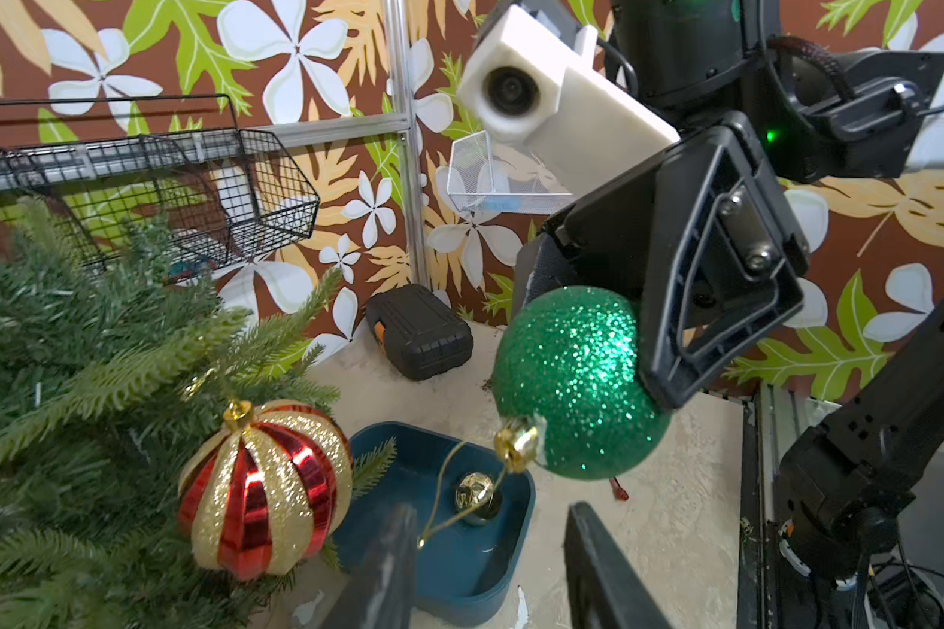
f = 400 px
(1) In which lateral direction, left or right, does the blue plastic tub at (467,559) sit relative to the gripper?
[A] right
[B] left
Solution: [B] left
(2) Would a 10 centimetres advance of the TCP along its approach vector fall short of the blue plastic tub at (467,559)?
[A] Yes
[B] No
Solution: [A] Yes
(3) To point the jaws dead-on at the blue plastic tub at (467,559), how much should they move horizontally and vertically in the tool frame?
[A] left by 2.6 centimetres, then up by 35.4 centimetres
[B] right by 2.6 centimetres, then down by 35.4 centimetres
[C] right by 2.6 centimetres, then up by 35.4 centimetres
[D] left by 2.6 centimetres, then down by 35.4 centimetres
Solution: [D] left by 2.6 centimetres, then down by 35.4 centimetres
